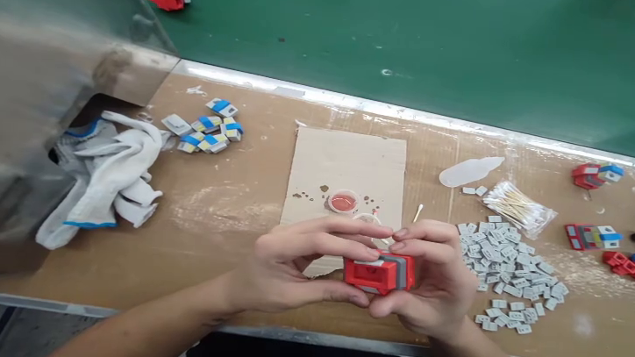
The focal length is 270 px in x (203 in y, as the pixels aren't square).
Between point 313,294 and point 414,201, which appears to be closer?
point 313,294

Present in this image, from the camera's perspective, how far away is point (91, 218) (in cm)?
28.1

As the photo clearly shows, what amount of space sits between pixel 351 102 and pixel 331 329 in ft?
1.309

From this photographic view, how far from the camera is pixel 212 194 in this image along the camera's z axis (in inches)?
13.81

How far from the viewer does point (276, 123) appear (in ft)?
1.280

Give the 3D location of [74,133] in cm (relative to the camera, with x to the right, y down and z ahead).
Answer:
(-27.6, -6.9, 33.8)

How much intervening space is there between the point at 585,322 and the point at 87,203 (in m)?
0.615

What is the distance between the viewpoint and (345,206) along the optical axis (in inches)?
13.65

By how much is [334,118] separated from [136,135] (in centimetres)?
24.6

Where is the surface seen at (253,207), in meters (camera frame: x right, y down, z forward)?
(-0.078, 0.048, 0.349)

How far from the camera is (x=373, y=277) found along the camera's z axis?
17.5 centimetres

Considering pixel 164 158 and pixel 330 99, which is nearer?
pixel 164 158

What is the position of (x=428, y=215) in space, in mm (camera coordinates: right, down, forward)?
(151, 67, 361)

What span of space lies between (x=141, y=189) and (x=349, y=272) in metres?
0.271

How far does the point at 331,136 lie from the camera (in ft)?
1.265

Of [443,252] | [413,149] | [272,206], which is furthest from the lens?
[413,149]

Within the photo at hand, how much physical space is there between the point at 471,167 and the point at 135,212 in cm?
39.7

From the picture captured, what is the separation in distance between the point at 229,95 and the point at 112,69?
0.130 meters

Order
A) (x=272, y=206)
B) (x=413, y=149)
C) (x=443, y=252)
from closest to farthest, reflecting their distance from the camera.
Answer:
1. (x=443, y=252)
2. (x=272, y=206)
3. (x=413, y=149)

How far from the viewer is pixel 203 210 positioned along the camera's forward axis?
344 millimetres

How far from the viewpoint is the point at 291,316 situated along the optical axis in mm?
310

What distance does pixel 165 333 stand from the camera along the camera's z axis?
233 millimetres
